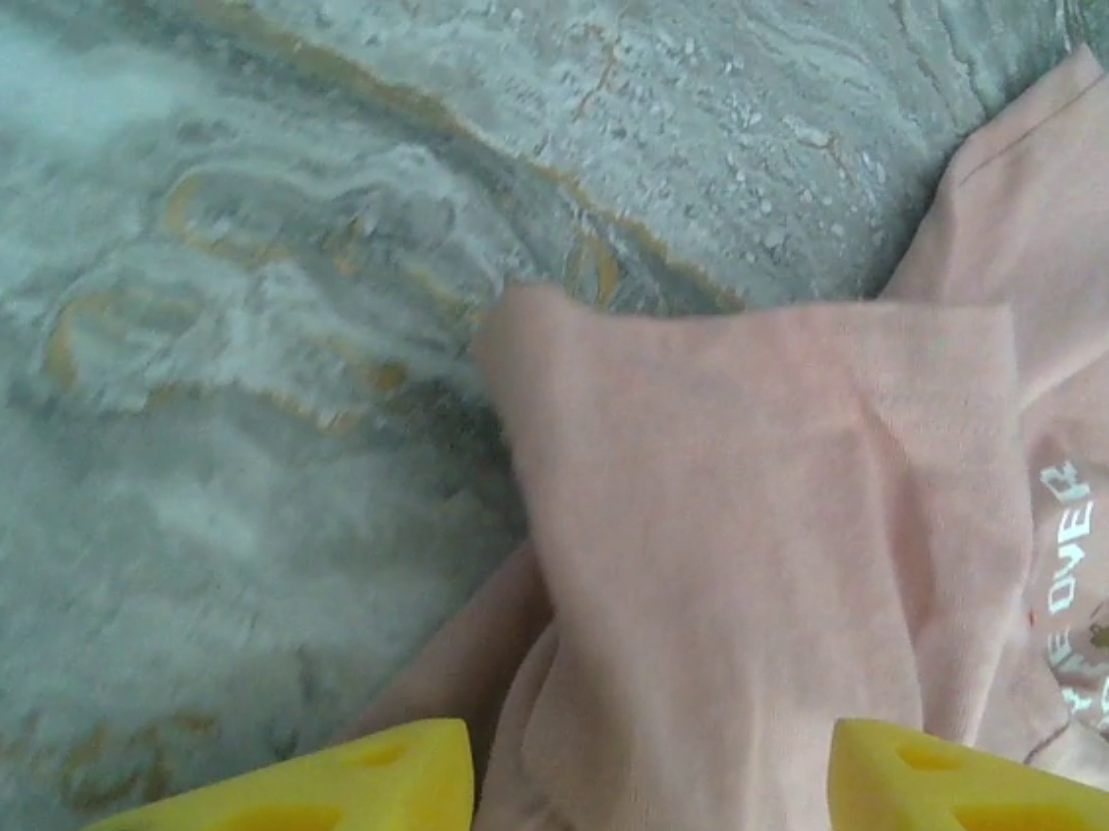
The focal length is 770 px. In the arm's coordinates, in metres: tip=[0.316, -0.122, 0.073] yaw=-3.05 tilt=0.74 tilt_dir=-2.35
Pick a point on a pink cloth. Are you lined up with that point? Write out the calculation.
Pink cloth: at (950, 509)
Going straight down, the gripper lands at: (543, 706)
Gap right in the image ≈ 0.090 m
Gap up in the image ≈ 0.028 m
Image right, in the arm's axes = (cos(yaw), sin(yaw)) = (cos(-3.05), sin(-3.05)) = (-0.996, -0.091)
Image up, in the arm's axes = (-sin(yaw), cos(yaw)) = (0.091, -0.996)
Move = gap right × image right + gap up × image up = 0.090 × (-0.996, -0.091) + 0.028 × (0.091, -0.996) = (-0.087, -0.036) m
New position = tip + move = (0.316, -0.122) + (-0.087, -0.036) = (0.229, -0.158) m
Length of the move = √((-0.087)² + (-0.036)²) = 0.094 m
Lined up (within 0.02 m)? 0.094 ≥ 0.02, so no
